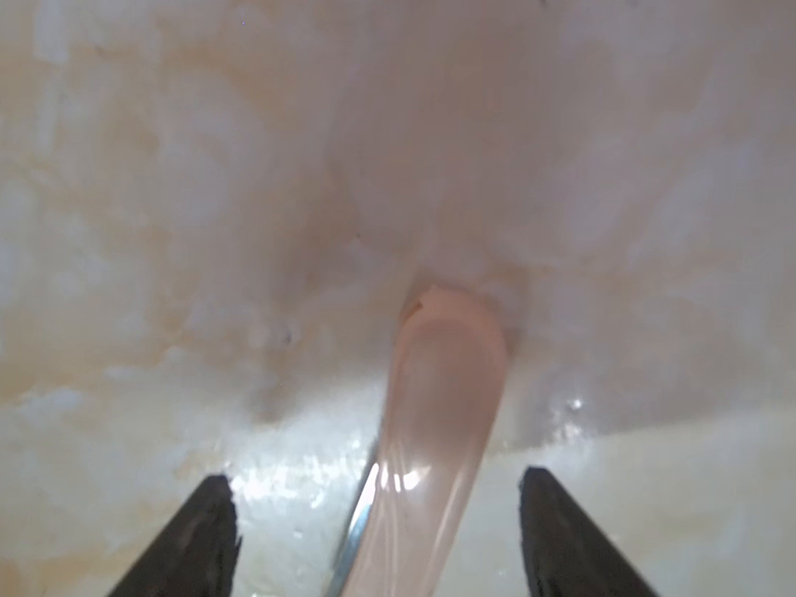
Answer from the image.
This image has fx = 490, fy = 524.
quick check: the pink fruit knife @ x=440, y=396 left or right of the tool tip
Right.
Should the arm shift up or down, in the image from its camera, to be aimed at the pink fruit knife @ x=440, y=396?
Up.
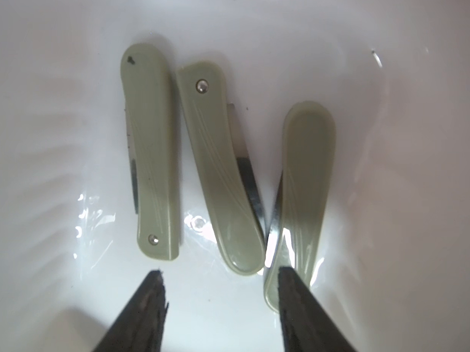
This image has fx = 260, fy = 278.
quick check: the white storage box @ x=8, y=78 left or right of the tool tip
Left.
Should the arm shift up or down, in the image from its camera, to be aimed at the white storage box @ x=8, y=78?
Up.
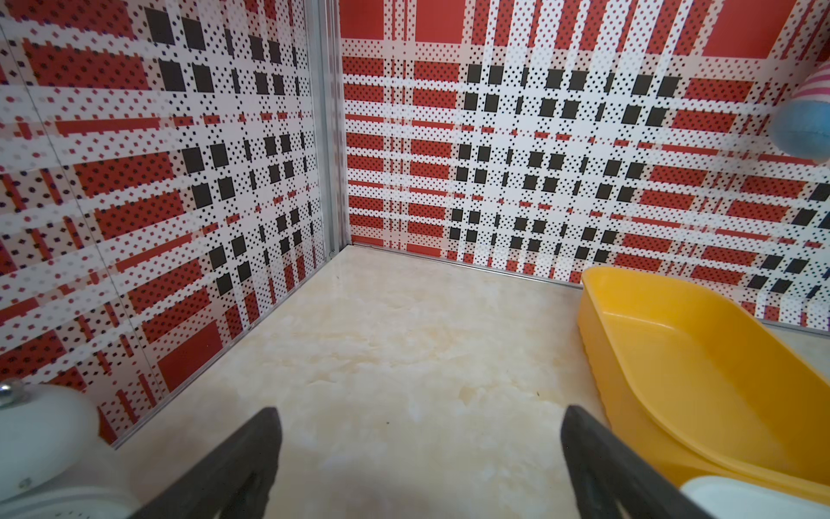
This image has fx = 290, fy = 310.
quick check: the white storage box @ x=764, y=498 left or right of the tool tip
Right.
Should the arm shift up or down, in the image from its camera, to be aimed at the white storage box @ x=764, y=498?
Down.
